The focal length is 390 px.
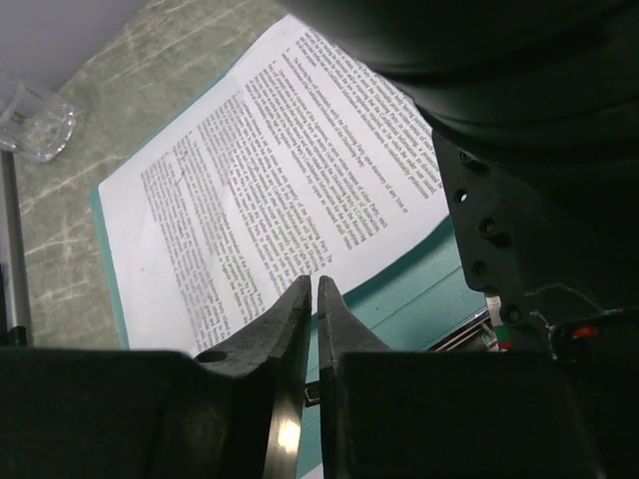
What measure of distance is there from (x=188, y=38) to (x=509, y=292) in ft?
1.174

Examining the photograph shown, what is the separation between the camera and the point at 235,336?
0.289ft

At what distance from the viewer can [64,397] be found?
0.104ft

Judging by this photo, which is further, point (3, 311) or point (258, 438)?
point (3, 311)

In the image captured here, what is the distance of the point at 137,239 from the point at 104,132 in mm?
134

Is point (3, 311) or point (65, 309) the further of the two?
point (3, 311)

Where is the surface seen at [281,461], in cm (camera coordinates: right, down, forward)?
(-0.9, 4.3, 7.5)

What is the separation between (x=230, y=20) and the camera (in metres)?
0.325

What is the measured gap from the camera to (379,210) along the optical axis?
0.208 m

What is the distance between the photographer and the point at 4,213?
0.379m

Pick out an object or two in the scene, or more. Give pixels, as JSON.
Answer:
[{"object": "glass", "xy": [35, 120]}]

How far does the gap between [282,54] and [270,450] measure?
278 mm

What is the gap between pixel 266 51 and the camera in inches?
11.51

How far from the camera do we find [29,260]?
33.8 cm

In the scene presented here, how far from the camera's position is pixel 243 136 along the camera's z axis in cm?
27.3

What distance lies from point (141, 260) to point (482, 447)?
0.285 meters

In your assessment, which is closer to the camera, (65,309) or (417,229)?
(417,229)

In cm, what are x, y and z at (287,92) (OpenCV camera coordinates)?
(-2.8, -10.0, 26.9)
